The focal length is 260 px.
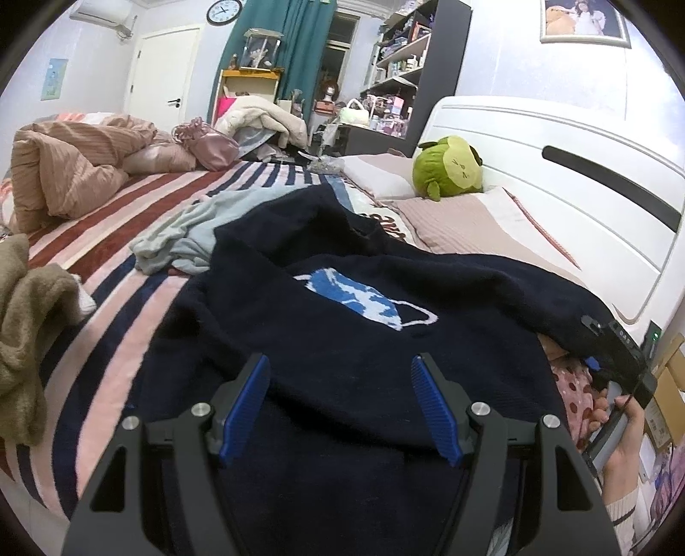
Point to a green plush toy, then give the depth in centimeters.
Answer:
[448,169], 70.0 centimeters

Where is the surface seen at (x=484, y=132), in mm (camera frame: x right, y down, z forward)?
(611, -665, 847)

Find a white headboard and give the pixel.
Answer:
(556,170)

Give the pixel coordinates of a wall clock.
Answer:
[224, 12]

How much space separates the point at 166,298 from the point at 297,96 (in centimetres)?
279.7

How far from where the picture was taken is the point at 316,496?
0.14 meters

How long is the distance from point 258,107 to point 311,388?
184.4 cm

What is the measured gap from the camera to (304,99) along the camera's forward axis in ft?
7.36

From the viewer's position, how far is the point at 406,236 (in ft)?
2.10

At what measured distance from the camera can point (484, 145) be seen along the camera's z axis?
853 millimetres

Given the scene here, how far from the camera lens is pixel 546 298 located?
297mm

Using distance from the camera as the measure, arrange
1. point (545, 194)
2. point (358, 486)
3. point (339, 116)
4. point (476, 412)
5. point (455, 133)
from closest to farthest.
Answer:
point (476, 412) → point (358, 486) → point (545, 194) → point (455, 133) → point (339, 116)

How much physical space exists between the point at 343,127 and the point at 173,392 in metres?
1.70

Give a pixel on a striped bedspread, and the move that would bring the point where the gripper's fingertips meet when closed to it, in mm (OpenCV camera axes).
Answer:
(128, 273), offset (-316, -57, 165)

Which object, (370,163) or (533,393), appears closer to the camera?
(533,393)

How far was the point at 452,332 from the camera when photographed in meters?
0.33

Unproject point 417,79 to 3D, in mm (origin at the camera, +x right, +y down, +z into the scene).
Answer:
(509, -1394, 1279)

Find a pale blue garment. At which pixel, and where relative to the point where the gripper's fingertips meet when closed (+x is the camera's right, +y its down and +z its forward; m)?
(192, 235), offset (-0.218, -0.112, 0.207)

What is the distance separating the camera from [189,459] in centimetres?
4.8

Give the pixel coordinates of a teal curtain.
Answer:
(299, 53)

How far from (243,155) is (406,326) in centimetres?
174.6

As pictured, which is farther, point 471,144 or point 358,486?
point 471,144

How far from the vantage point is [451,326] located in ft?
1.12
